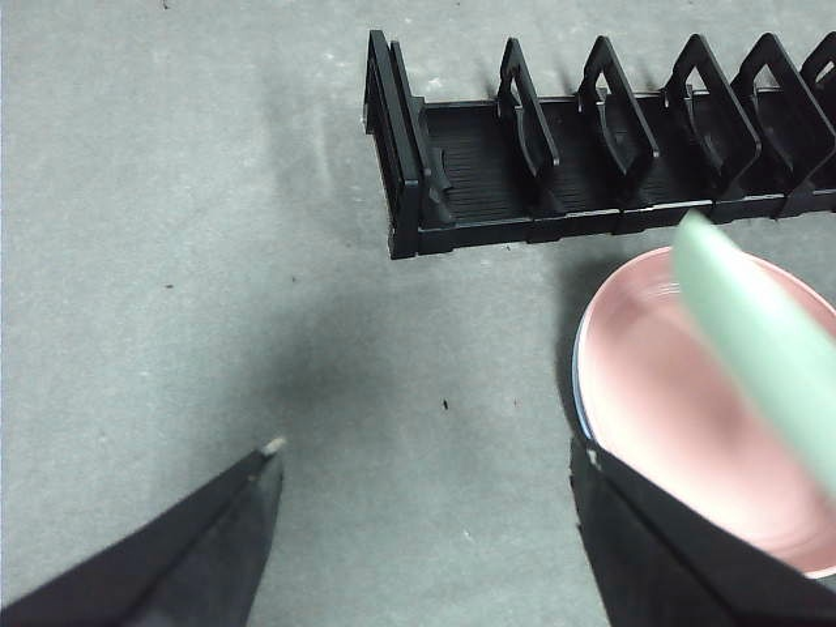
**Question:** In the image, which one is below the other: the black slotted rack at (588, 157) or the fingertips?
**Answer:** the fingertips

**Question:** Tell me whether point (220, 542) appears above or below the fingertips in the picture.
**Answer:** below

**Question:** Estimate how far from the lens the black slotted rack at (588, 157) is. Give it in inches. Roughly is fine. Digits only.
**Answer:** 17

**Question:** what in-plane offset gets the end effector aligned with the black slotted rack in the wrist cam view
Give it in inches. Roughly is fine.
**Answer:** 4 to the right / 1 up

